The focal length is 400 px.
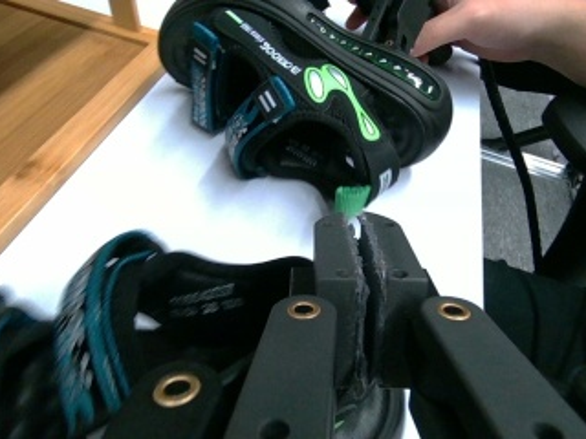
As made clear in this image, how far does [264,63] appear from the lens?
21.4 centimetres

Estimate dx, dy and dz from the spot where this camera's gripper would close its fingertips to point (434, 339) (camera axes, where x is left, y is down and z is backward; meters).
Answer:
(-0.006, 0.012, 0.049)

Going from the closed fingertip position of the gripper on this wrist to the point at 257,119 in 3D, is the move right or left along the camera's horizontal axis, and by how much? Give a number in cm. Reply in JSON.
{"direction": "left", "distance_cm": 3.5}

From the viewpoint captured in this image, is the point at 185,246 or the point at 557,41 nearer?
the point at 185,246

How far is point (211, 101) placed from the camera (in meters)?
0.247

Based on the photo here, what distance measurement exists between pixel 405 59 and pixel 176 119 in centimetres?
15.6

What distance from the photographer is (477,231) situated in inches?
9.81

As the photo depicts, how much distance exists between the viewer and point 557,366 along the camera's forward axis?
29.3 centimetres

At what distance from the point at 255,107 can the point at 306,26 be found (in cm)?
6.3

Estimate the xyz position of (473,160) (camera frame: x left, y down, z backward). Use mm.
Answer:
(-137, -45, -293)

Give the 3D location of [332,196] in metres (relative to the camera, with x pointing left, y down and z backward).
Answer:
(-0.025, -0.015, -0.252)

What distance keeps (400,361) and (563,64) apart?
341 mm

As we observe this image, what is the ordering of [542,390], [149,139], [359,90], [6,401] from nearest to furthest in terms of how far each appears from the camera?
[542,390] → [6,401] → [359,90] → [149,139]

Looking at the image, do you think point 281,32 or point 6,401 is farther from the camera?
point 281,32

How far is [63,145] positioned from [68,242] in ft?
0.211

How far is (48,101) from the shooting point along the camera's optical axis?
26.8cm

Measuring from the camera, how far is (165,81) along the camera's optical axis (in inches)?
11.84

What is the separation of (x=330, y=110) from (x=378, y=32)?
3.88 inches

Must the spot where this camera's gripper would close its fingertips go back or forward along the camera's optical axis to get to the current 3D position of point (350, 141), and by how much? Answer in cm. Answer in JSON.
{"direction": "forward", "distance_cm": 9.0}

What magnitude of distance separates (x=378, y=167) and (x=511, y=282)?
0.726 ft

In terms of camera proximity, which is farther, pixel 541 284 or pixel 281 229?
pixel 541 284

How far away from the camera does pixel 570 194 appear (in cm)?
122.3

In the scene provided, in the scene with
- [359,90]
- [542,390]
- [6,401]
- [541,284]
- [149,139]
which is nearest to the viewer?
[542,390]

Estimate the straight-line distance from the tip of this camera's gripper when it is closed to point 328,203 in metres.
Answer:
0.139

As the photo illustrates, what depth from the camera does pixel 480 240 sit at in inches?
9.65

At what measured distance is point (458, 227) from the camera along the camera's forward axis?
0.250m

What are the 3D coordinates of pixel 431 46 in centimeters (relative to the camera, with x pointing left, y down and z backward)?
(-10.6, -13.2, -29.6)
